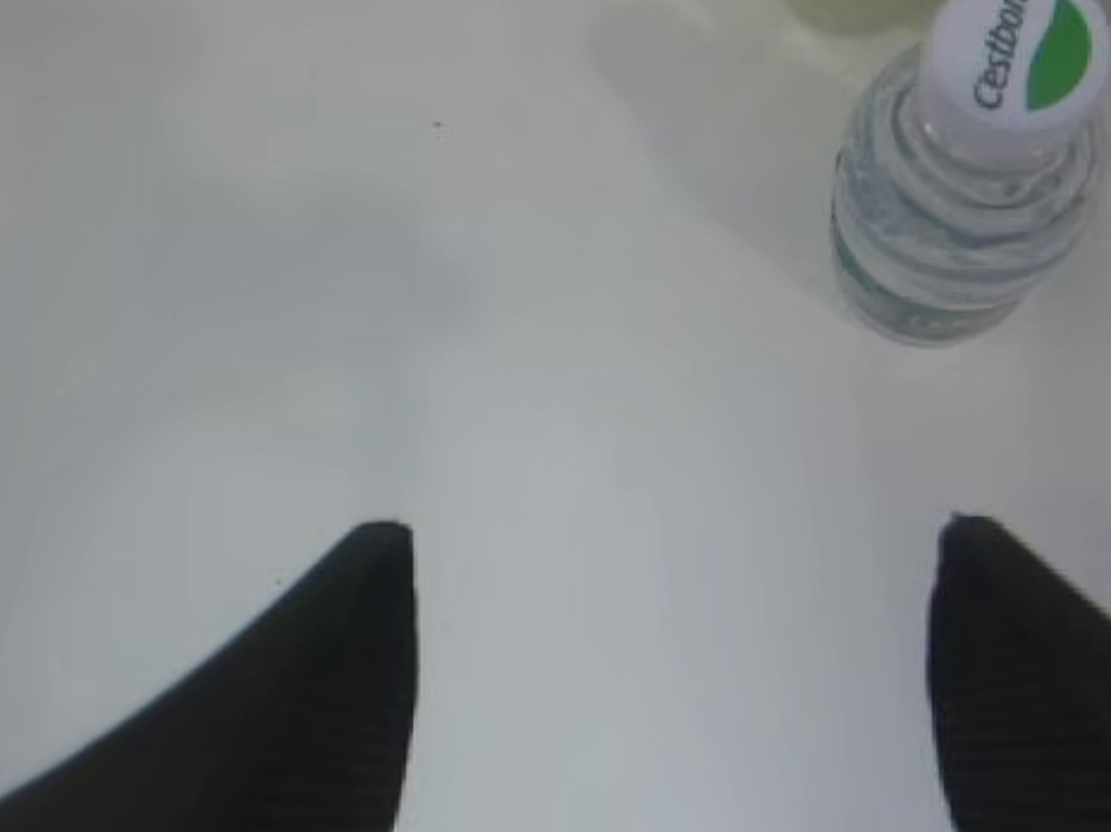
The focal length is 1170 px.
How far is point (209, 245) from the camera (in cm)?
41.5
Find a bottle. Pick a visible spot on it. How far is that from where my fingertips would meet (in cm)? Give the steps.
Where the fingertips would meet: pixel (670, 603), depth ≈ 12.0 cm
Bottle: pixel (971, 166), depth ≈ 21.9 cm
Ahead = object depth - fingertip depth = 21.9 - 12.0 = 9.9 cm
Right of the fingertips ≈ 5.8 cm
Down from the fingertips ≈ -5.5 cm
Straight-line distance = √(ahead² + right² + down²) = √(9.9² + 5.8² + (-5.5)²) = 12.7 cm
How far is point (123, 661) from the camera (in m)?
0.394
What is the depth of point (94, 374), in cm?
41.3
